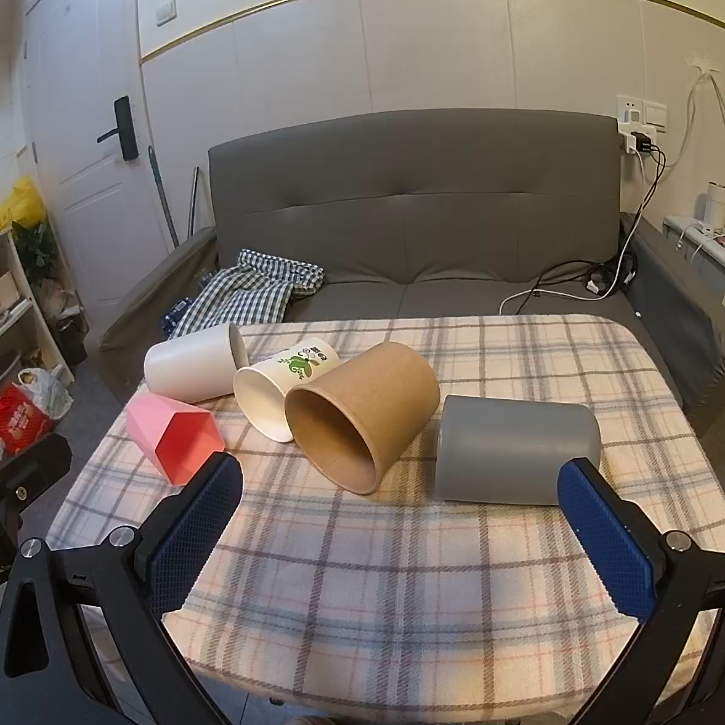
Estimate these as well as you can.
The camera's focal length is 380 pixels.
Operator: If the gripper drifted off the frosted white cup at (x=191, y=368) and ended up over the brown paper cup at (x=365, y=393), which way did it drift, right or left?
Robot: Right
Operator: To push the frosted white cup at (x=191, y=368) away from the brown paper cup at (x=365, y=393), which side of the frosted white cup at (x=191, y=368) does my hand go on, left or right, from the camera's view?
Robot: Right
